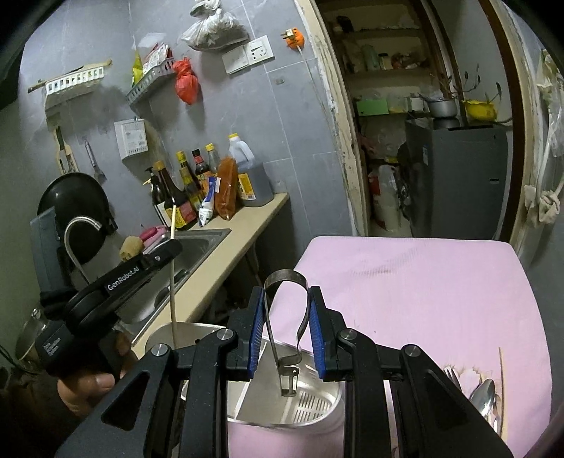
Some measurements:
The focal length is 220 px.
between the spot at pixel (x=177, y=201) and the spot at pixel (x=308, y=111) which is further from camera
The spot at pixel (x=177, y=201).
Check if the spot at pixel (x=464, y=284) is closer to camera than the spot at pixel (x=421, y=83). True or false?
True.
For this image, determine the depth of the spot at pixel (x=414, y=230).
Approx. 138.6 centimetres.
